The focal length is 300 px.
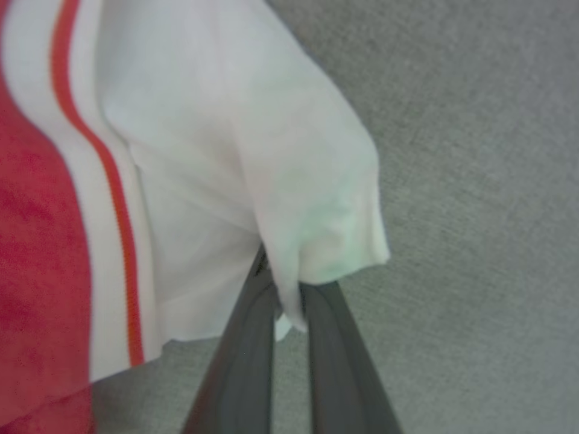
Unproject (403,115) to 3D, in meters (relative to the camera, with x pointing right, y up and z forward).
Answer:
(0.043, 0.039, 0.112)

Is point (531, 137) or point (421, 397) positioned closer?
point (531, 137)

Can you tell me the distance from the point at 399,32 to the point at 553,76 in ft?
0.266

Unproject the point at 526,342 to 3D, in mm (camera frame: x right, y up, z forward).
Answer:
(138, -73, 169)

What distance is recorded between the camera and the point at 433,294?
0.462ft

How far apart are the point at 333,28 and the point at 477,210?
99 millimetres

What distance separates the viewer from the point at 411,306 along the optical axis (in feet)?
0.458

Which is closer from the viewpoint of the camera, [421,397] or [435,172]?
[435,172]

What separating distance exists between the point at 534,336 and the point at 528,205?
0.279ft

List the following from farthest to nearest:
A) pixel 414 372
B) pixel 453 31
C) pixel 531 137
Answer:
pixel 414 372 → pixel 531 137 → pixel 453 31

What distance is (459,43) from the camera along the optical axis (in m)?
0.110

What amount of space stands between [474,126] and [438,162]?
0.022 m

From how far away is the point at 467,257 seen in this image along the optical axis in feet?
0.458

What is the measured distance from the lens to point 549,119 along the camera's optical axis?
131mm

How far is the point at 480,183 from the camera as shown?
0.130 meters

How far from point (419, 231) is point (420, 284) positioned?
0.027 metres

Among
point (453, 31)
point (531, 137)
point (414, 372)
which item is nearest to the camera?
point (453, 31)

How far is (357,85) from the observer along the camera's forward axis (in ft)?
0.342

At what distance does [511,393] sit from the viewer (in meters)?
0.179

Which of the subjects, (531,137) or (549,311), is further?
(549,311)

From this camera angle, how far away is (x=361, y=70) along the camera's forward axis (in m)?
0.103

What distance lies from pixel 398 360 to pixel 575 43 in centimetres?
16.8

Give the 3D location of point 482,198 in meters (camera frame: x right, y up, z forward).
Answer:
(0.087, 0.009, 0.132)
